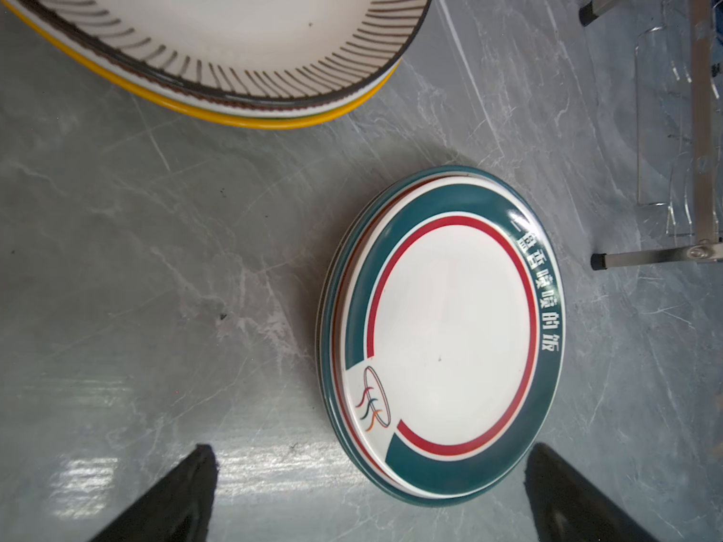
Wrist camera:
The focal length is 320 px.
What's the left/right, up/down, in/out move that gets the jaws onto the top plate at 272,52? Reply in plain English. 4.8 centimeters left, 11.0 centimeters up and 11.7 centimeters forward from the fingertips.
